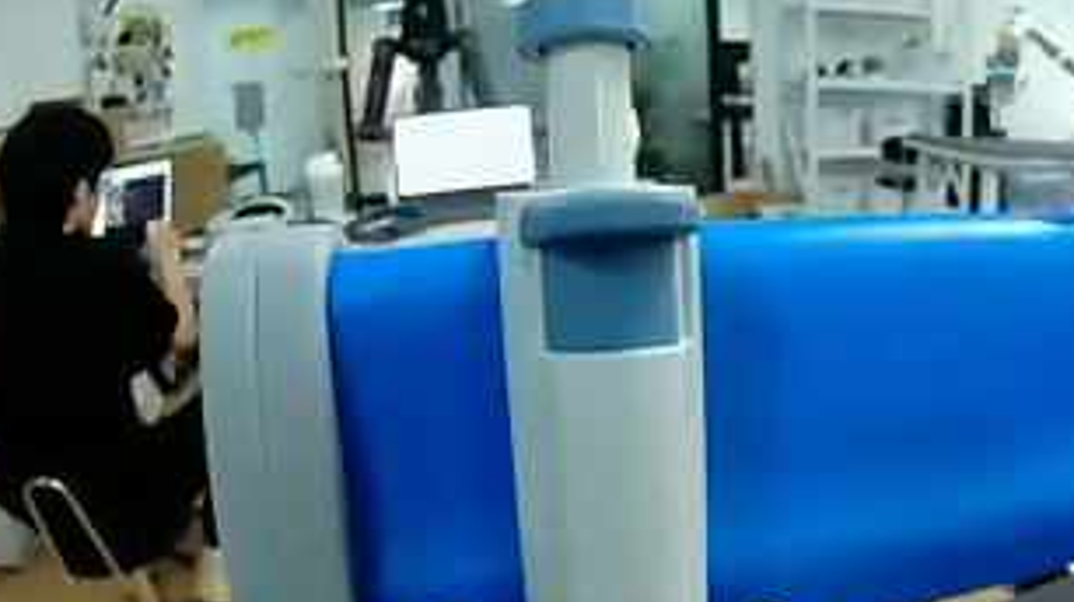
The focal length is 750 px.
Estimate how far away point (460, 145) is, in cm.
179.4
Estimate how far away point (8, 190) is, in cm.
94.3
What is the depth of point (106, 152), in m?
1.063
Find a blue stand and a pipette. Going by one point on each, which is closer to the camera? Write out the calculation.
Blue stand: at (988, 414), depth ≈ 11.5 cm
Pipette: at (610, 481), depth ≈ 8.0 cm
Comparison: 8.0 < 11.5
Closer to the camera: pipette
